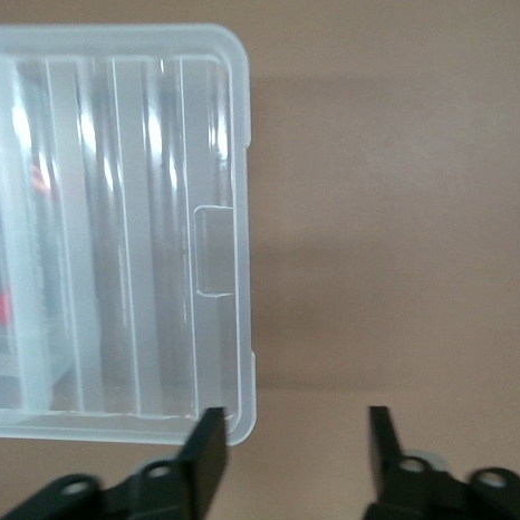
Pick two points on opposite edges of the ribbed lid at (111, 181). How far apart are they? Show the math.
Real size ≈ 40.2 cm
Opposite edges: (111, 27), (111, 441)
Size in pixels = 441 - 27 = 414 px
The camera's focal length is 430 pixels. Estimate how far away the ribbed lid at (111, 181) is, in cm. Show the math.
Depth = focal length * real size / size in pixels = 430 * 40.2 / 414 = 41.8 cm
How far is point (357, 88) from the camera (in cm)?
53.8
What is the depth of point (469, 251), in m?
0.570
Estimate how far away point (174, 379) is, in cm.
46.0
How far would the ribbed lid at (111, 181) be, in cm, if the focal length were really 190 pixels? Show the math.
Depth = focal length * real size / size in pixels = 190 * 40.2 / 414 = 18.4 cm
